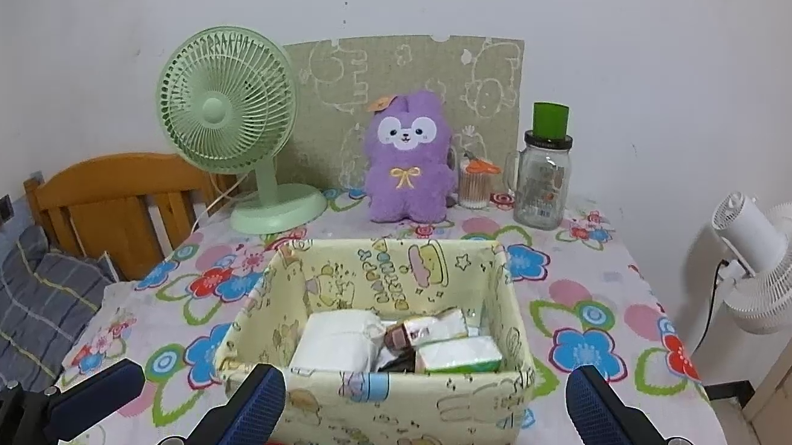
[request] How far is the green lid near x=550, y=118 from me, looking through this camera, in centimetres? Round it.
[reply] 46 cm.
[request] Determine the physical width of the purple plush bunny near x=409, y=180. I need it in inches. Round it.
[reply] 5 in.
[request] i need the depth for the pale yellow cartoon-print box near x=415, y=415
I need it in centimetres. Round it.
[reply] 21 cm.
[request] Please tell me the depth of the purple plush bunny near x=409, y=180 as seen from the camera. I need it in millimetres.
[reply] 532 mm.
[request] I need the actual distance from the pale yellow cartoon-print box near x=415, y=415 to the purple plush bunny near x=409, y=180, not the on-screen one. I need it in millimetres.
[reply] 390 mm.
